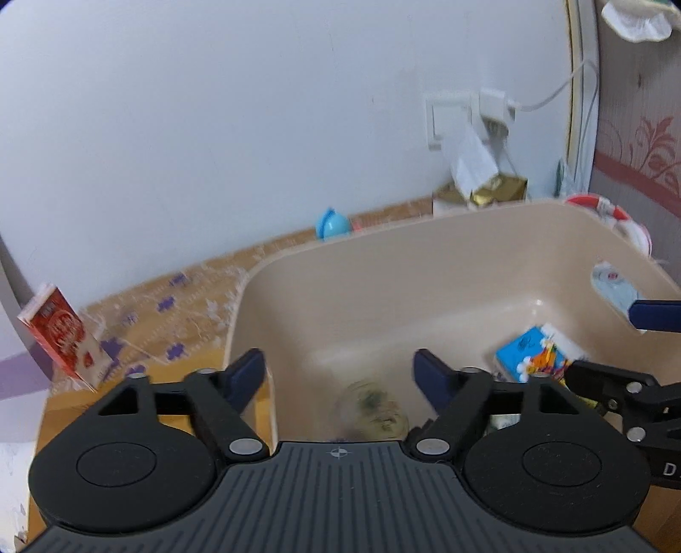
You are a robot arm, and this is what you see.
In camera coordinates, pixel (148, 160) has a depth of 37.5 cm.
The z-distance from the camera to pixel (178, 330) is 36.3 cm.
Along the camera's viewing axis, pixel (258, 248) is 48.3 cm out.
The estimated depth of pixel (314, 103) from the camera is 40.2 cm.
